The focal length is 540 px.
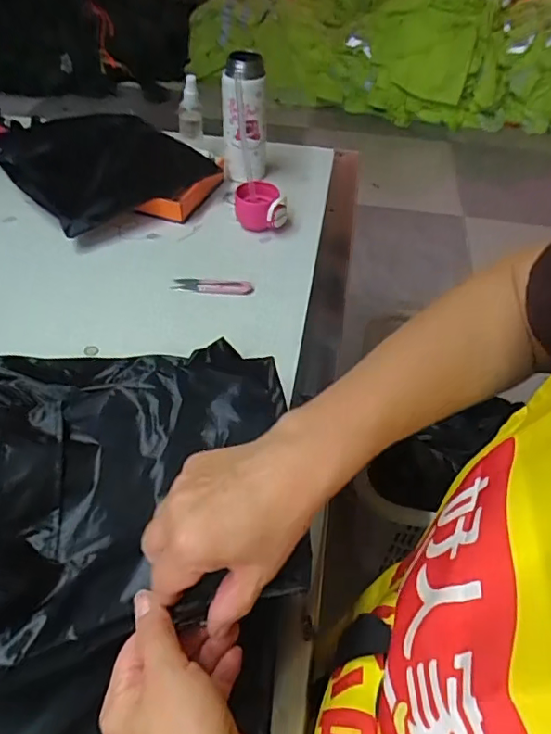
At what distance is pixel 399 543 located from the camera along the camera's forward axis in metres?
1.142

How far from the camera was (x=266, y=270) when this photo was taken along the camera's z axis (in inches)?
29.29

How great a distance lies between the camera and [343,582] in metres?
1.146

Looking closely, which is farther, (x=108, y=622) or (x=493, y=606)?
(x=108, y=622)

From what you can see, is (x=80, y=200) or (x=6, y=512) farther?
(x=80, y=200)

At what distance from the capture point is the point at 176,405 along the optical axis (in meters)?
0.479

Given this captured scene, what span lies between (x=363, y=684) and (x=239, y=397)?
0.807ft

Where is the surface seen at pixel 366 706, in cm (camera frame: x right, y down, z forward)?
(5.2, 19.4, 30.9)

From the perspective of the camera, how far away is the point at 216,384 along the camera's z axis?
0.494m

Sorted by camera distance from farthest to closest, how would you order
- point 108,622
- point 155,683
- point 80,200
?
point 80,200 → point 108,622 → point 155,683

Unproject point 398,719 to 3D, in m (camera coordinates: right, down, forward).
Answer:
(0.049, 0.142, 0.217)

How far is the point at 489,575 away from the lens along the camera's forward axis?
21.5 cm

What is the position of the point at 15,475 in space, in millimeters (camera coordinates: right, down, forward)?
(-216, 91, 449)

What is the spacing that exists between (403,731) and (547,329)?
0.779 feet

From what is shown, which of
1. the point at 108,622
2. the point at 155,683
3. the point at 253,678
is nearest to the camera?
the point at 155,683

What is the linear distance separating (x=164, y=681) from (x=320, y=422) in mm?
156

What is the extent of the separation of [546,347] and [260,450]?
191 millimetres

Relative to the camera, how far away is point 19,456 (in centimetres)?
45.7

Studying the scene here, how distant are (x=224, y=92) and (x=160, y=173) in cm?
18.7

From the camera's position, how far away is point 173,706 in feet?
0.876

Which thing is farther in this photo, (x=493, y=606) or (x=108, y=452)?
(x=108, y=452)

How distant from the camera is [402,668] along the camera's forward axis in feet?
0.737

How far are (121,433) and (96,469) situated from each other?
3.7cm
